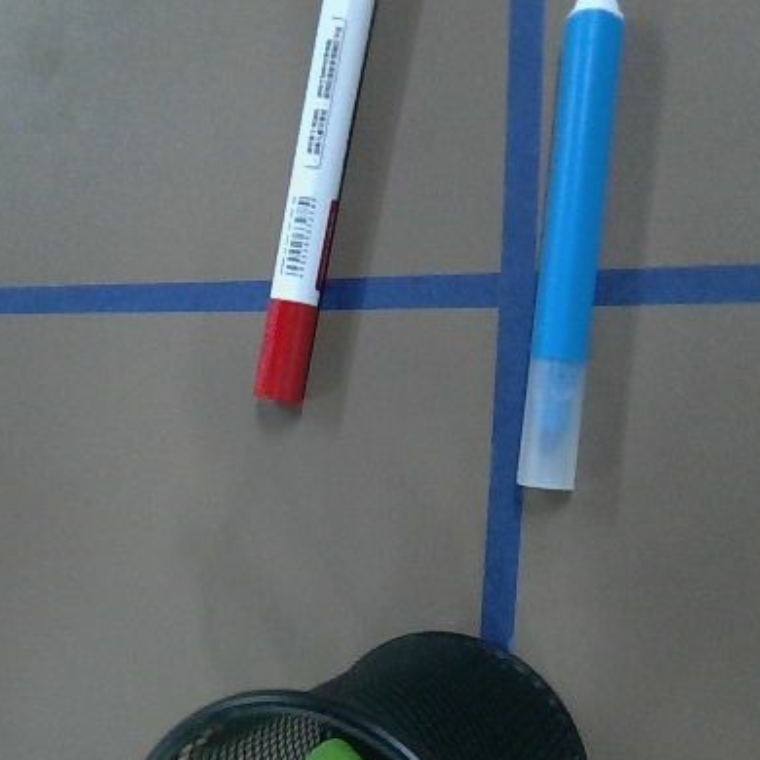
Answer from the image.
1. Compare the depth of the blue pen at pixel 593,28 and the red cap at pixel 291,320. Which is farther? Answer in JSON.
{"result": "red cap"}
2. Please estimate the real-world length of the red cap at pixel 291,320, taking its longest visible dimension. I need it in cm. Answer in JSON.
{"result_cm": 3.0}
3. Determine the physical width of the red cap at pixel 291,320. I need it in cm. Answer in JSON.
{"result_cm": 1.6}
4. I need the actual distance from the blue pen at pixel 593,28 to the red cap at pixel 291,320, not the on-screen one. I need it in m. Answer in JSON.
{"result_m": 0.115}
